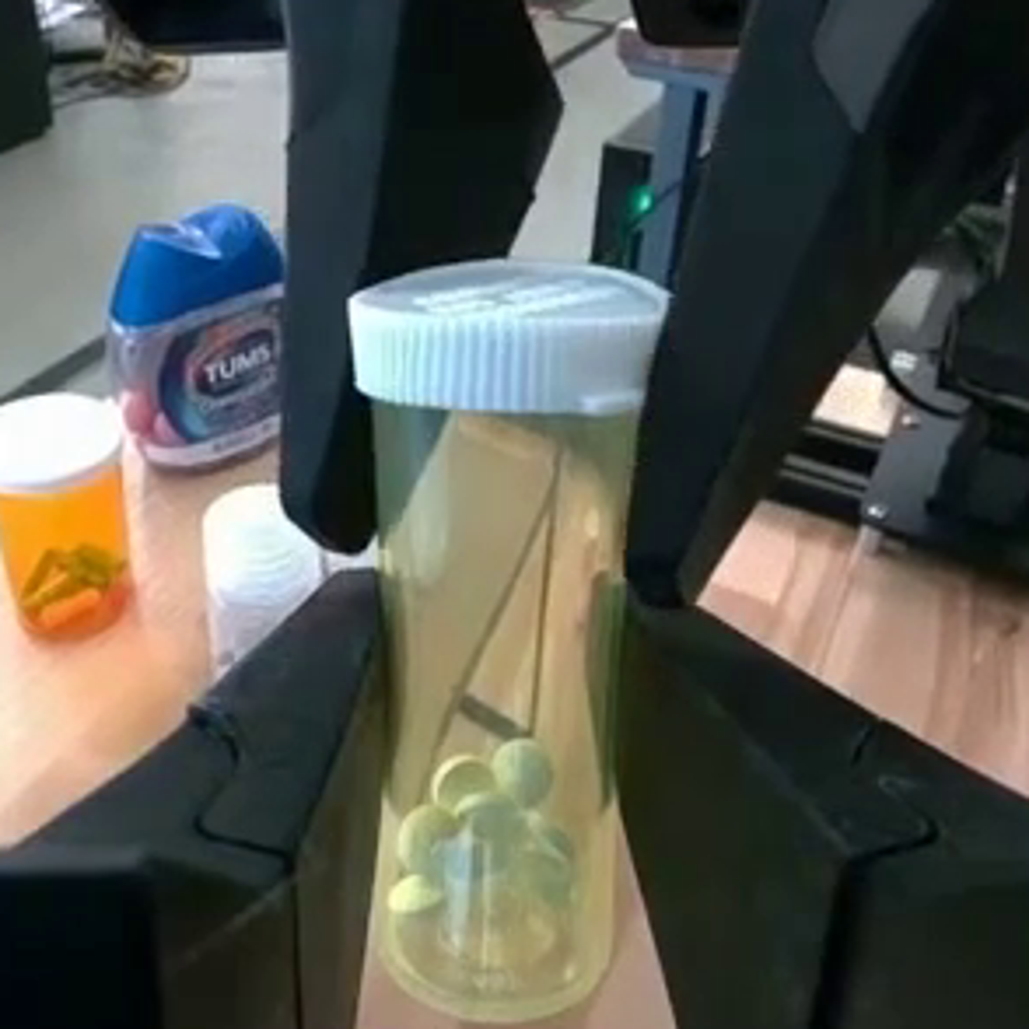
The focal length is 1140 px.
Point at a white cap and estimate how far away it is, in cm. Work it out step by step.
Location: (498, 337)
Edge pixels: (350, 332), (655, 340)
Apparent span = sqrt((655 - 350)^2 + (340 - 332)^2) = 305 px
Real span ≈ 2.5 cm
Distance from the camera = focal length * real span / apparent span = 1140 * 2.5 / 305 = 9.3 cm
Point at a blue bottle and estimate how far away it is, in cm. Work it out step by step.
Location: (204, 264)
Edge pixels: (196, 215), (196, 467)
Apparent span = 467 - 215 = 252 px
Real span ≈ 9.3 cm
Distance from the camera = focal length * real span / apparent span = 1140 * 9.3 / 252 = 42.1 cm
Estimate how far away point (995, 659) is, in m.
0.564
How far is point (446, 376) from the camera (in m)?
0.089
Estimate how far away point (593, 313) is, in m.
0.091
